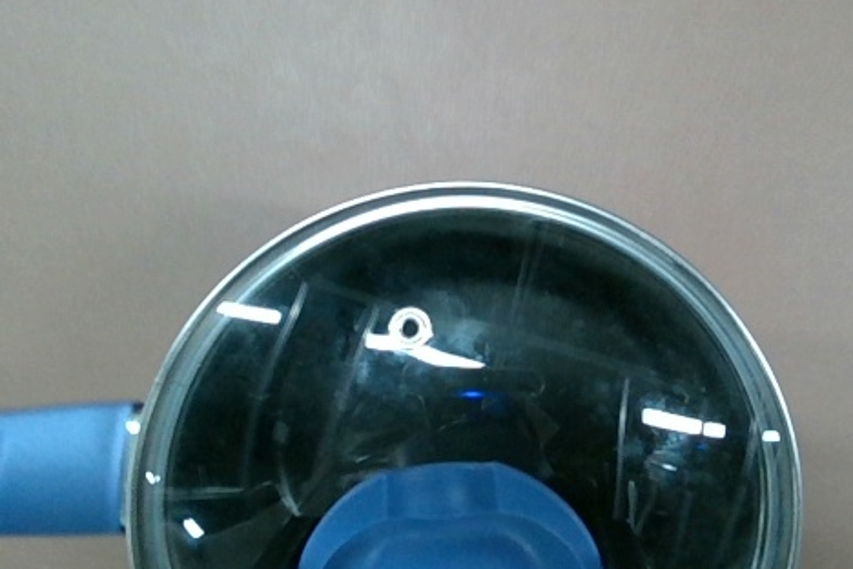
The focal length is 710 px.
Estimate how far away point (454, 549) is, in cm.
12.5
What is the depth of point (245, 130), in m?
0.268
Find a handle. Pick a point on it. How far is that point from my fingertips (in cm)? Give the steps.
Where the fingertips would meet: at (457, 550), depth ≈ 16.4 cm
Handle: at (24, 471), depth ≈ 19.1 cm
Forward = object depth − fingertip depth = 19.1 − 16.4 = 2.7 cm
Right of the fingertips ≈ -12.0 cm
Down from the fingertips ≈ -1.1 cm
Straight-line distance = √(forward² + right² + down²) = √(2.7² + (-12.0)² + (-1.1)²) = 12.3 cm
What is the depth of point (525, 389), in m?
0.169
